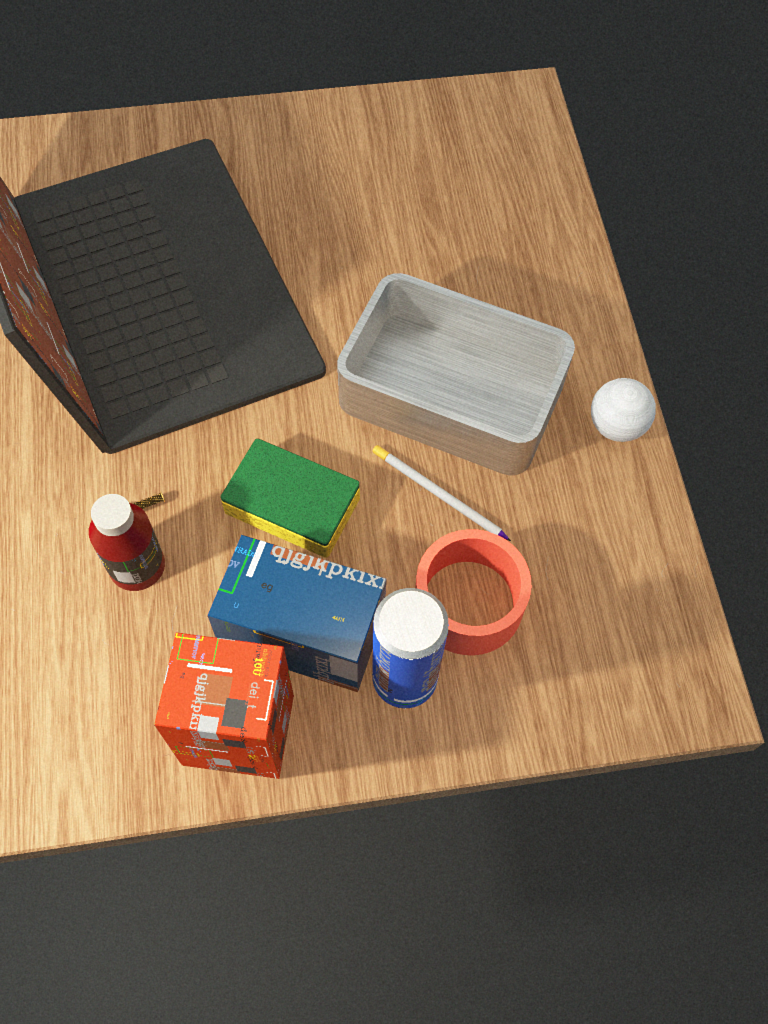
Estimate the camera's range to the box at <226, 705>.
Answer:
72.1 centimetres.
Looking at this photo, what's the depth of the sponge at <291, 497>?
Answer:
89.5 centimetres.
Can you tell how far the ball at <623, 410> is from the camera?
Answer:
91.5 centimetres.
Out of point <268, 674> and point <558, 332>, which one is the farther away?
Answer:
Point <558, 332>.
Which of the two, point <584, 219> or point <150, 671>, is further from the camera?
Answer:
Point <584, 219>.
